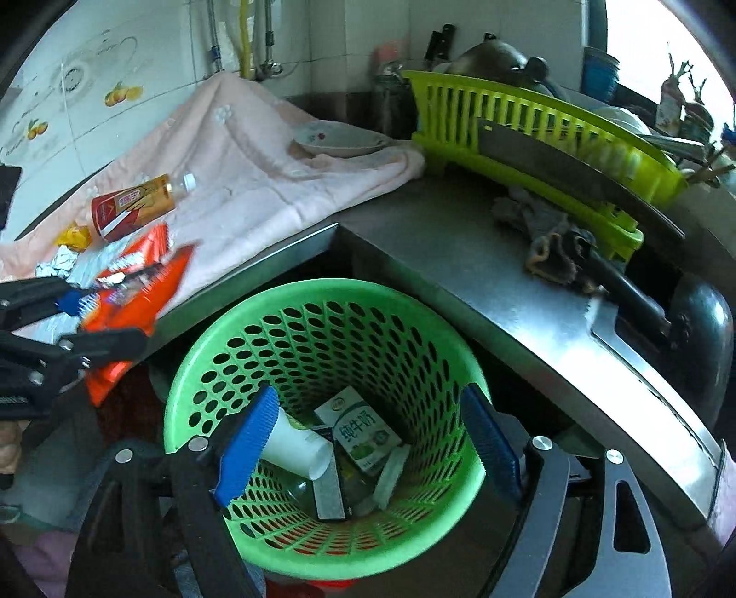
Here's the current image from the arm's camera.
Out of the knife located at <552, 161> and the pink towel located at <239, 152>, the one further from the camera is the pink towel.
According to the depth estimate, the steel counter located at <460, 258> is 26.7 cm from the camera.
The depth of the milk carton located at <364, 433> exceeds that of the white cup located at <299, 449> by 6.0 cm.
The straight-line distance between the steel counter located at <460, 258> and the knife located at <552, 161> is 18.2 cm.
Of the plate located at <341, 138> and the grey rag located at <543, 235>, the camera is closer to the grey rag.
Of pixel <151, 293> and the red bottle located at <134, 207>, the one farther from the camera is the red bottle located at <134, 207>.
